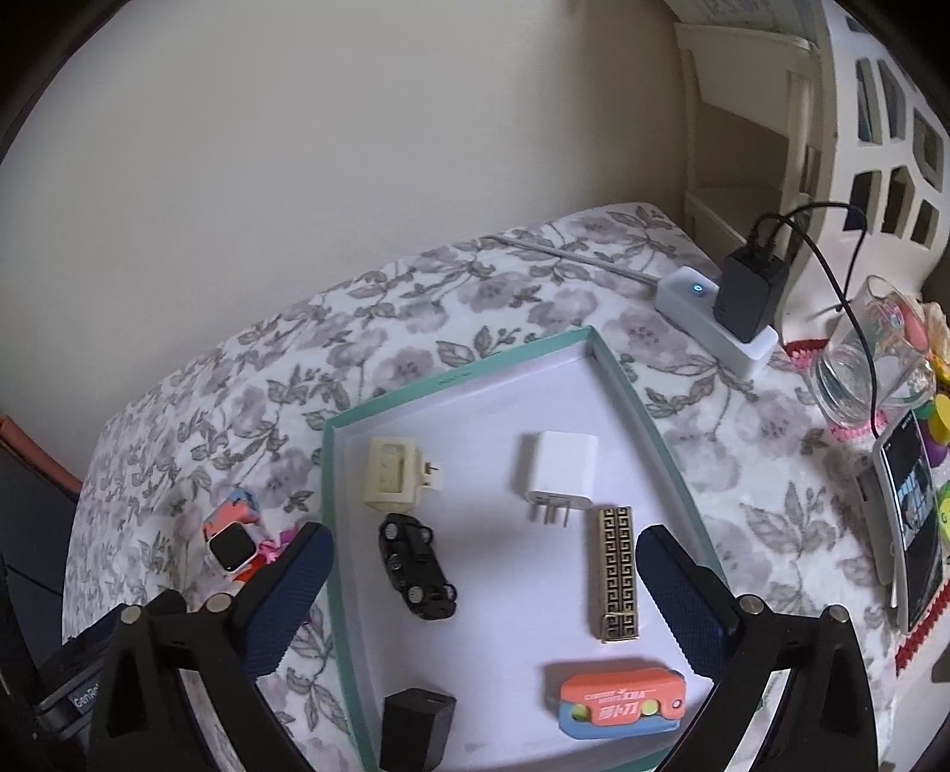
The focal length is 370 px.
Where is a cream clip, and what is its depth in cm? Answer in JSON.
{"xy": [392, 475], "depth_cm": 24.5}
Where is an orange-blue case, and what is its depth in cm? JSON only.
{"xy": [621, 701], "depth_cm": 13.8}
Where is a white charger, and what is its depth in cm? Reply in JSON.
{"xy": [561, 472], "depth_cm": 21.5}
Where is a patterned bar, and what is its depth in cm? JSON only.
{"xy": [618, 573], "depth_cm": 18.3}
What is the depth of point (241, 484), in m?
0.315
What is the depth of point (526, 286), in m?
0.352
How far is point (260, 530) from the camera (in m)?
0.275
